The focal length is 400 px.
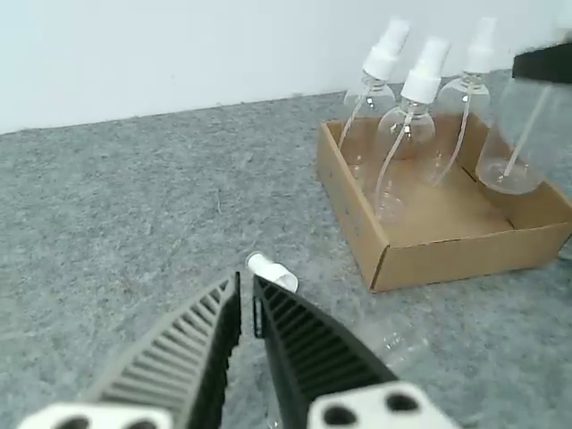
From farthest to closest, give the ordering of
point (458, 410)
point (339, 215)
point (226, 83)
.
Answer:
point (226, 83) → point (339, 215) → point (458, 410)

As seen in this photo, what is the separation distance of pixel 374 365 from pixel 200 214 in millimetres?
344

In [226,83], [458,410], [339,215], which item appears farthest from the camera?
[226,83]

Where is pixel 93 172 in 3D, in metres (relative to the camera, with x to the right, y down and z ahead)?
(-0.219, -0.053, 0.462)

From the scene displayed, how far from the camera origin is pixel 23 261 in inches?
14.49

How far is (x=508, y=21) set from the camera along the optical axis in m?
0.625

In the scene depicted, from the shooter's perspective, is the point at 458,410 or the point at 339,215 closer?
the point at 458,410

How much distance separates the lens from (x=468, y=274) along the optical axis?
1.113 ft

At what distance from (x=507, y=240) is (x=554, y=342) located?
0.080 m

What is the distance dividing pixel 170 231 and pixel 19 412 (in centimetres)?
18.6

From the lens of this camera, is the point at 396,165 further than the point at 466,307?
Yes

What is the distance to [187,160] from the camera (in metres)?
0.478

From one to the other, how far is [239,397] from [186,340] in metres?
0.188

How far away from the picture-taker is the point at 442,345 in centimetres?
29.1

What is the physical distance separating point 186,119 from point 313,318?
48.5 centimetres

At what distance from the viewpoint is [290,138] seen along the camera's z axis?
51.4 centimetres

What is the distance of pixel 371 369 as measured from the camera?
0.088m

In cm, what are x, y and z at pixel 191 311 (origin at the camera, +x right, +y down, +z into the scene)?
(-2.6, 2.6, 11.2)

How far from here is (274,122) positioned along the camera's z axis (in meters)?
0.539

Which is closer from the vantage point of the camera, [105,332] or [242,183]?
[105,332]

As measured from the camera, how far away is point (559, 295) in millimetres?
322

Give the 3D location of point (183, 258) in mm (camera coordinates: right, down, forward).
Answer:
(-94, 37, 371)

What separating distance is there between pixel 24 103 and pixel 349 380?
1.969 feet
